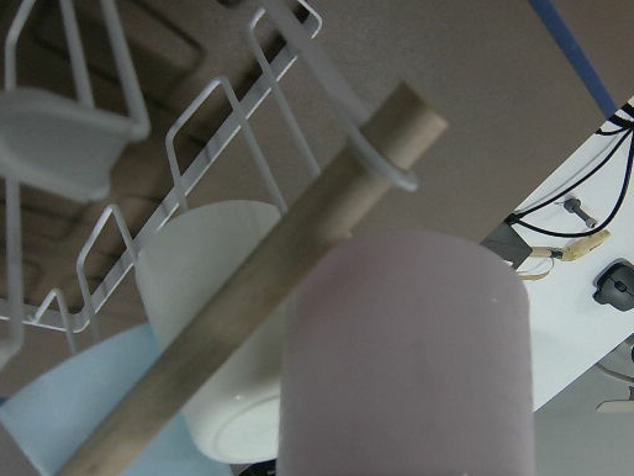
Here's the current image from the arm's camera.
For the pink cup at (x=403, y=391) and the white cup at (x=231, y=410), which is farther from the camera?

the white cup

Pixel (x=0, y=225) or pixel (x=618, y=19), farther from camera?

pixel (x=618, y=19)

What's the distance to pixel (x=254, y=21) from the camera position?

~0.263 meters

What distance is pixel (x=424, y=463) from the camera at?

~0.120 meters

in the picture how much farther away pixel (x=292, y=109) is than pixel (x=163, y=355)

~0.165 meters

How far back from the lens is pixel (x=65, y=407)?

~0.216 meters

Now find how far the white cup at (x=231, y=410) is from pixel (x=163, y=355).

~0.050 meters

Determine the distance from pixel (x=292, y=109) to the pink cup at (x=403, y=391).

~0.215 meters

